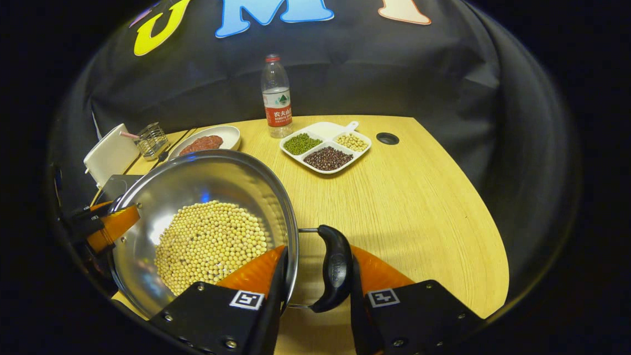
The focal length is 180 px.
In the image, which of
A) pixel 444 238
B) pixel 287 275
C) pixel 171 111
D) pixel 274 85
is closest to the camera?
pixel 287 275

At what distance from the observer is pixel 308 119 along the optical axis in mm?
487

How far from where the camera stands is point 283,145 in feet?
1.193

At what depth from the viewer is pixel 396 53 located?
33.7 cm

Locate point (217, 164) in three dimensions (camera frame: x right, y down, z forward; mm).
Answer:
(-130, -19, 208)

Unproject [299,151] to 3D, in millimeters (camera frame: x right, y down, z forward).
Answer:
(-32, -59, 345)

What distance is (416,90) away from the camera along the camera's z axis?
16.15 inches

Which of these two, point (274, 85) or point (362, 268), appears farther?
point (274, 85)

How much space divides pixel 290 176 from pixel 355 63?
0.389m

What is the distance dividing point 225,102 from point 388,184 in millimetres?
540

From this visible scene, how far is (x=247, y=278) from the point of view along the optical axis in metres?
0.084

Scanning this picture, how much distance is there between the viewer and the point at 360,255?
0.383 ft

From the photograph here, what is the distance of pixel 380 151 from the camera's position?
349 millimetres

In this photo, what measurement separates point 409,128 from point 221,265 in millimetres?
533

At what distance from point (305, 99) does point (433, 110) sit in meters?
0.415

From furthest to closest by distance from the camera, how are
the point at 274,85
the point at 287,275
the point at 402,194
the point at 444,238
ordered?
the point at 274,85, the point at 402,194, the point at 444,238, the point at 287,275

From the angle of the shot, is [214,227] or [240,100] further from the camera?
[240,100]

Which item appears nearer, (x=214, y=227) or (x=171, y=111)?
(x=214, y=227)

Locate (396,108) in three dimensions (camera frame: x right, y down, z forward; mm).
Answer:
(251, -239, 468)

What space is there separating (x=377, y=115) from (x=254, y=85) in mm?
386

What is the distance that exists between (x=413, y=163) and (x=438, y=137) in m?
0.333

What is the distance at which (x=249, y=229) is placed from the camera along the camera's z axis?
0.198 meters

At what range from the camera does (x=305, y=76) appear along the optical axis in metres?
0.420
